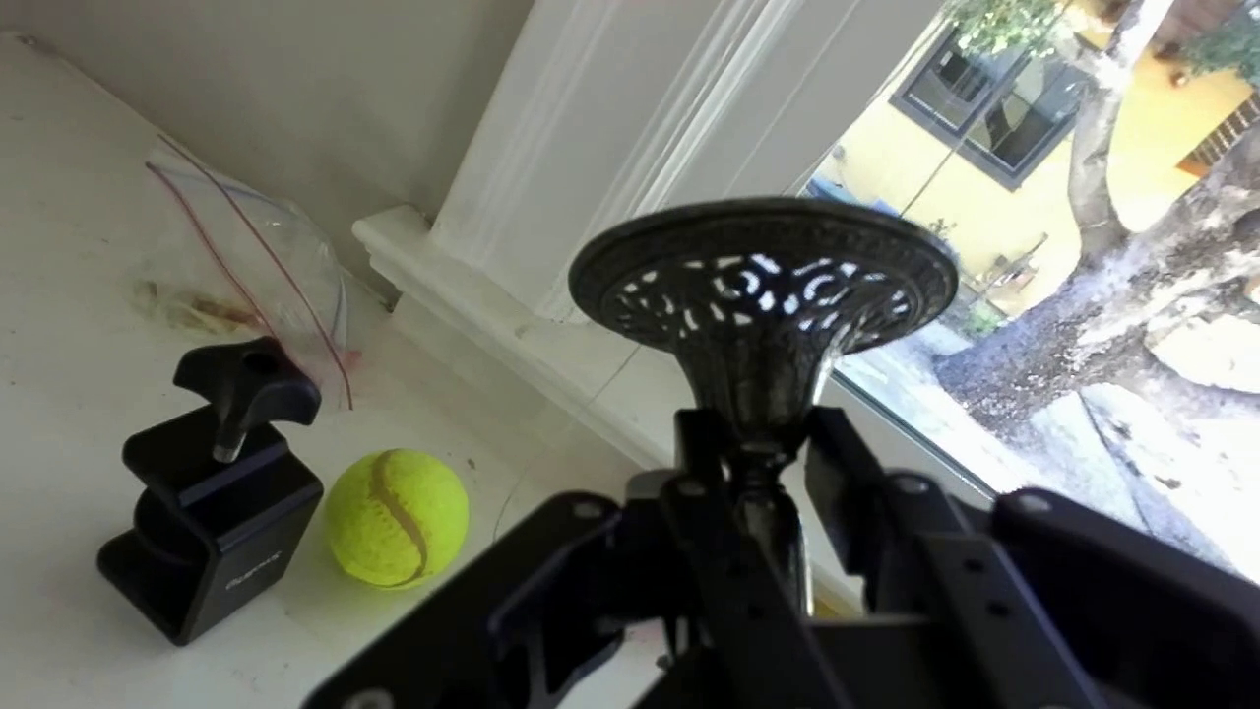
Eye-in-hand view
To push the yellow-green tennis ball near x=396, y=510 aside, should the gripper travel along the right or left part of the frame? left
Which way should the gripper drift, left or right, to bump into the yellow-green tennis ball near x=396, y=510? left
